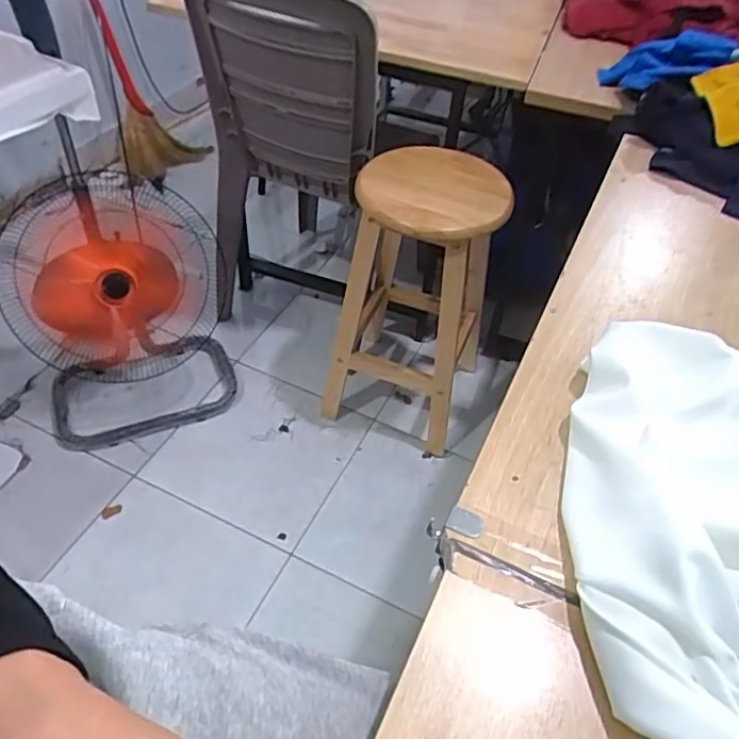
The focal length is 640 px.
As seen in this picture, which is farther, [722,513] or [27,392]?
[27,392]

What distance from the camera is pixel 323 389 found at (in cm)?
165.9

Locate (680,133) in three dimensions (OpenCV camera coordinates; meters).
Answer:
(0.435, -0.329, 0.894)

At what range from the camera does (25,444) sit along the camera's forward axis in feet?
5.061

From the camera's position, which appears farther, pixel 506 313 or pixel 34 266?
pixel 34 266

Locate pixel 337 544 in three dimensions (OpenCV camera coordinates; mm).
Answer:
(-70, 380, 1390)

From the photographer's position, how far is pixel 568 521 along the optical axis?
0.496 m

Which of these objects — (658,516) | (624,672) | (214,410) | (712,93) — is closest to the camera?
(624,672)

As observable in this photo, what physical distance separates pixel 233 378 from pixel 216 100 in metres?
0.681

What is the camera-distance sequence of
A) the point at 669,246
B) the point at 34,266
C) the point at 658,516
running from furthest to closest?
the point at 34,266, the point at 669,246, the point at 658,516

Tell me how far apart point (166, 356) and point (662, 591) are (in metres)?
1.489

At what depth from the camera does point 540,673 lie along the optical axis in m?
0.429

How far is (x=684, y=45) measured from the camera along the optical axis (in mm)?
1157

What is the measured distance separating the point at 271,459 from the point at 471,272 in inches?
25.71

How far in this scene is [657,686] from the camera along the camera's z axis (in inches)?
15.54

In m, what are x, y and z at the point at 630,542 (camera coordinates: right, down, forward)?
(0.183, 0.121, 0.448)

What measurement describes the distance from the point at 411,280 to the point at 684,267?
1384 mm

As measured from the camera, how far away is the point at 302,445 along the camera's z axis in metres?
1.583

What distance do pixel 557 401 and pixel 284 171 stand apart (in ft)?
3.774

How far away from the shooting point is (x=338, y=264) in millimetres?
2190

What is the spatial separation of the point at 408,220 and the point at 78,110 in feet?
1.943

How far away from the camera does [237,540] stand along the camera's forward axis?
1399 mm

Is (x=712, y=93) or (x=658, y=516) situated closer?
(x=658, y=516)
